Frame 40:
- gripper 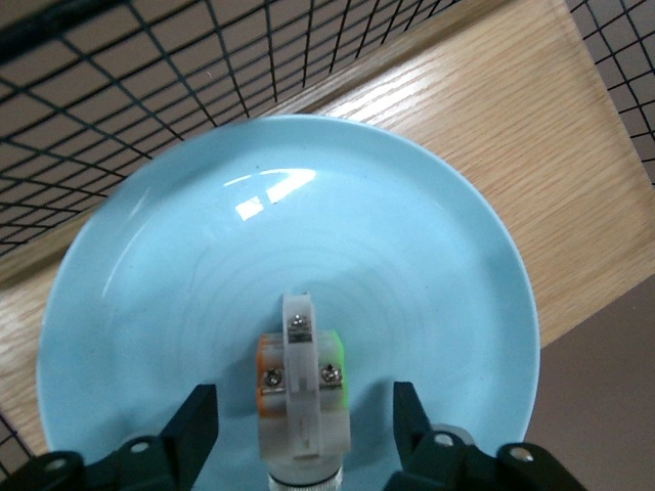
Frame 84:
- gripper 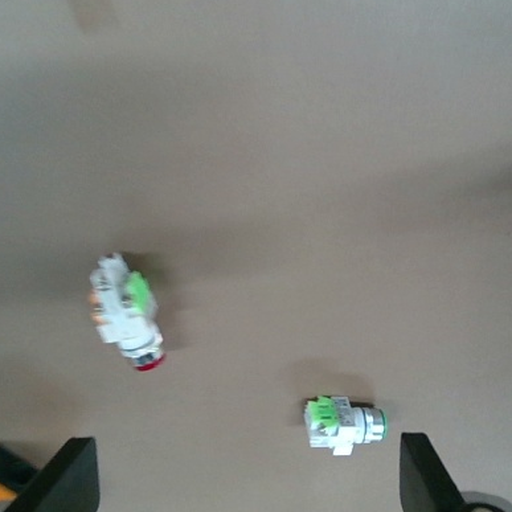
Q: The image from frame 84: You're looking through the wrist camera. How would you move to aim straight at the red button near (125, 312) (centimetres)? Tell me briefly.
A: Correction is 9.5 centimetres to the left and 0.8 centimetres up.
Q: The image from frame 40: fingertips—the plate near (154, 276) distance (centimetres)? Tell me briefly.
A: About 7.8 centimetres.
